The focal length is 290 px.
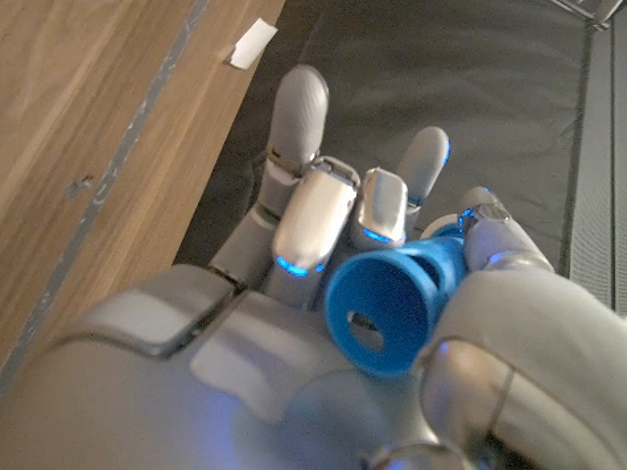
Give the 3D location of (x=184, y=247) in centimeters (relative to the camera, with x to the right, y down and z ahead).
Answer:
(-21.2, 2.0, 50.2)

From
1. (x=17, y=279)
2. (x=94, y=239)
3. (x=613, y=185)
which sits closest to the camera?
(x=17, y=279)

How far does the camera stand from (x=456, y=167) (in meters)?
0.651

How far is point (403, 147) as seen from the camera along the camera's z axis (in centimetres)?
63.1

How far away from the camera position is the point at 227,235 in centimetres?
51.8

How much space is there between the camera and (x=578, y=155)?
0.735m

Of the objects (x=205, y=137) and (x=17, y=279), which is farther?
(x=205, y=137)

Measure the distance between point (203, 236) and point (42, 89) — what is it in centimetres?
34.3

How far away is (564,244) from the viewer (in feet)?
2.254

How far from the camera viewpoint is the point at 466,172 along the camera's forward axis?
65.4 cm

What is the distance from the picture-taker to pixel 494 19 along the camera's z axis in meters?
0.773

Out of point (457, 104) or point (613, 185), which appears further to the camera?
point (613, 185)

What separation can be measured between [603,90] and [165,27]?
127.6 cm

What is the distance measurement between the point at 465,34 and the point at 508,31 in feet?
0.490

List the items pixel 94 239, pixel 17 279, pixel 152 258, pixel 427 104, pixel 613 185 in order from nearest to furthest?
pixel 17 279 → pixel 94 239 → pixel 152 258 → pixel 427 104 → pixel 613 185

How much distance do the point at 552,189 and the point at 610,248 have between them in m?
0.317

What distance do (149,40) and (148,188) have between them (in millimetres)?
136

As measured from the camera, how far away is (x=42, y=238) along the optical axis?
212mm

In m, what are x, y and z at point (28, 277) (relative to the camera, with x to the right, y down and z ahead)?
(-0.189, 0.027, 0.209)

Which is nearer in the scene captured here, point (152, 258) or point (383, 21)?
point (152, 258)

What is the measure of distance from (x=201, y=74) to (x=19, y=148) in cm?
24.8

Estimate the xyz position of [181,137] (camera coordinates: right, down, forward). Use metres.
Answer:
(-0.163, -0.112, 0.382)

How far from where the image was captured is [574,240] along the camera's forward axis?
739 millimetres
